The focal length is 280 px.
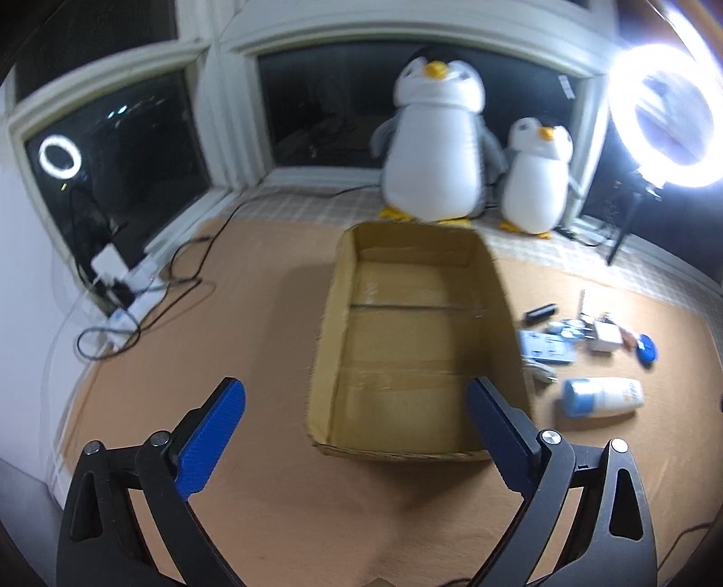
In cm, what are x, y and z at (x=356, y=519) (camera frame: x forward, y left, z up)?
(17.6, 0.0, -17.9)

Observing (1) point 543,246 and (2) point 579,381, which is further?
(1) point 543,246

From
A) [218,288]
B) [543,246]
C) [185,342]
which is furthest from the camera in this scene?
[543,246]

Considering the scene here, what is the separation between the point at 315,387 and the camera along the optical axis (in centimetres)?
20.2

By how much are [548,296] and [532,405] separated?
222 millimetres

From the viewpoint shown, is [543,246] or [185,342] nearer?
[185,342]

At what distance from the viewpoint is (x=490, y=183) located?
16.01 inches

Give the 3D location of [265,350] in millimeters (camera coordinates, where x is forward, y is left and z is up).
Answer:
(292, 100, -55)

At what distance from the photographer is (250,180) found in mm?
573

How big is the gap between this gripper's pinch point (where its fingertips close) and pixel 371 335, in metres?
0.16

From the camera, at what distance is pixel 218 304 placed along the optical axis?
0.34 metres

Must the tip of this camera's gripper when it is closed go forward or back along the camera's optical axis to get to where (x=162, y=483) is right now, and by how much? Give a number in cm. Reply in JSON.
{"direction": "back", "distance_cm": 8.4}

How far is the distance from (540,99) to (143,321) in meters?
0.76

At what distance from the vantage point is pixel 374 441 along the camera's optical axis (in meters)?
0.22

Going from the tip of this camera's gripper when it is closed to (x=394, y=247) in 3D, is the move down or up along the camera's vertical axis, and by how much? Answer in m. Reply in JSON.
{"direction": "up", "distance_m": 0.104}

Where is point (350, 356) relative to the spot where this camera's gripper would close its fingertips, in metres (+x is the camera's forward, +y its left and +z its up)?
(0.146, 0.006, -0.022)

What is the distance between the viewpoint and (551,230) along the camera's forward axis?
43.6 cm

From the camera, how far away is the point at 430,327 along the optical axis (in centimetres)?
29.5

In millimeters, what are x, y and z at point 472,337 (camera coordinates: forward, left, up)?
(281, -126, -41)

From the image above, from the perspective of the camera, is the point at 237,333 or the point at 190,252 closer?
the point at 237,333

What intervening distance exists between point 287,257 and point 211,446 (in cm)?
34.3

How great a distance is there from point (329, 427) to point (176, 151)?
22.49 inches

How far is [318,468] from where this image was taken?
0.682 ft

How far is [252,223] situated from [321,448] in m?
0.42

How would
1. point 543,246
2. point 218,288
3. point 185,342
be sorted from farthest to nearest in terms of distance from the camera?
1. point 543,246
2. point 218,288
3. point 185,342

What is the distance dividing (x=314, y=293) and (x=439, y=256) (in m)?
0.17

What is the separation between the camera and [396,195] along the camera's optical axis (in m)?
0.43
